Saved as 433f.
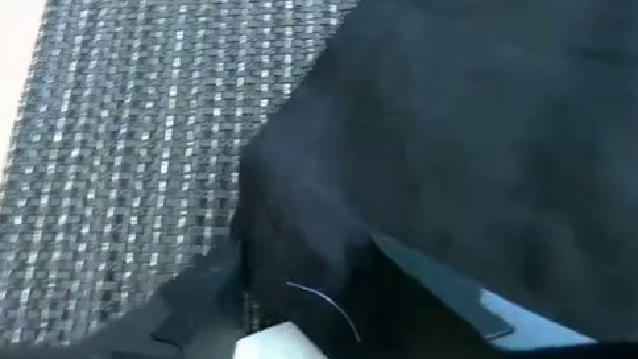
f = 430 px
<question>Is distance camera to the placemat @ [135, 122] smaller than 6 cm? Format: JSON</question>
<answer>{"value": false}</answer>
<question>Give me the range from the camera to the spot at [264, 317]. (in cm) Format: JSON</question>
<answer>{"value_cm": 9.9}</answer>
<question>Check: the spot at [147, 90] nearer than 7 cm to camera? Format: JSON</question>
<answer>{"value": false}</answer>
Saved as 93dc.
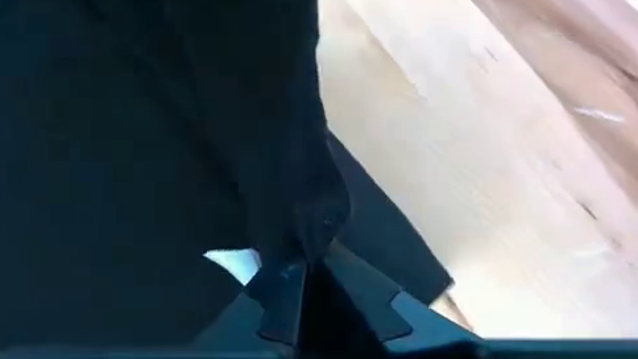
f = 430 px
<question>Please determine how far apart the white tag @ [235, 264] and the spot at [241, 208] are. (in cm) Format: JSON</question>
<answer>{"value_cm": 3.3}</answer>
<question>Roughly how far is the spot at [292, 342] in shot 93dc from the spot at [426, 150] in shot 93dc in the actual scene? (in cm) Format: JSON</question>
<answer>{"value_cm": 17.9}</answer>
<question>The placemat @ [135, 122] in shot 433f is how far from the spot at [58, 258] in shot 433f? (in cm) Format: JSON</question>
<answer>{"value_cm": 4.2}</answer>
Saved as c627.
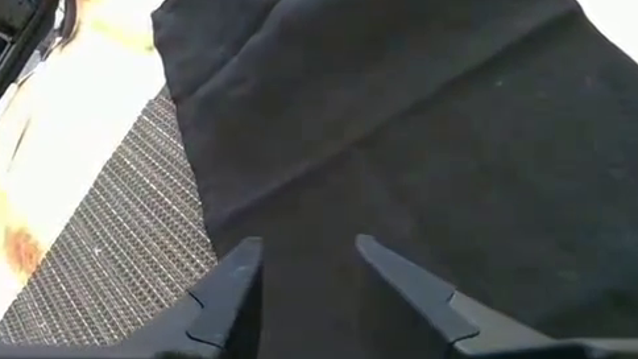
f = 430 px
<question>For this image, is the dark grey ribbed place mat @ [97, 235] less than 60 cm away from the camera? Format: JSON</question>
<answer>{"value": true}</answer>
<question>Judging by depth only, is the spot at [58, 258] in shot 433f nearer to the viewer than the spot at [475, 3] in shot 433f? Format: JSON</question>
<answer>{"value": true}</answer>
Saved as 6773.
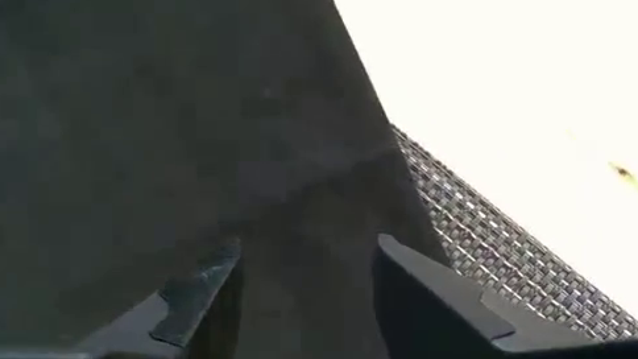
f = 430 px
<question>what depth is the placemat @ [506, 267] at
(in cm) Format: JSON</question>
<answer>{"value_cm": 16.1}</answer>
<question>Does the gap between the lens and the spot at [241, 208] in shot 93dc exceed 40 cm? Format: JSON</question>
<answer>{"value": false}</answer>
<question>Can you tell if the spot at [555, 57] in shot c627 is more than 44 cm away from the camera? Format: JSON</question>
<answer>{"value": false}</answer>
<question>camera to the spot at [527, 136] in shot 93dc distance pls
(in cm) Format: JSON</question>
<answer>{"value_cm": 21.3}</answer>
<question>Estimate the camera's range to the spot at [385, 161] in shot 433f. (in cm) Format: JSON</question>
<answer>{"value_cm": 11.4}</answer>
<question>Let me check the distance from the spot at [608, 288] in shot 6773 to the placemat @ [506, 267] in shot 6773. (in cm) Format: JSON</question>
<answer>{"value_cm": 3.4}</answer>
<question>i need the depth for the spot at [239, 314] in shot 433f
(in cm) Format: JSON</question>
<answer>{"value_cm": 9.8}</answer>
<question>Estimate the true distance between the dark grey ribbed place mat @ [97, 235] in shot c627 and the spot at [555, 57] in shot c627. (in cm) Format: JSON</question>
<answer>{"value_cm": 32.1}</answer>
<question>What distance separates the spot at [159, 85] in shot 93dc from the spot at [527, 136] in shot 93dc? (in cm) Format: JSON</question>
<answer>{"value_cm": 21.5}</answer>
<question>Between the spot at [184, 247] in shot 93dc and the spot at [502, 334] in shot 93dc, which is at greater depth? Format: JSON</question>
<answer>{"value": "spot at [184, 247] in shot 93dc"}</answer>
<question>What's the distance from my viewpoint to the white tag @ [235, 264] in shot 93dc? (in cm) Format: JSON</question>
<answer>{"value_cm": 25.0}</answer>
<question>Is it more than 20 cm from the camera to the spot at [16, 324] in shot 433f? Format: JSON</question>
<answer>{"value": false}</answer>
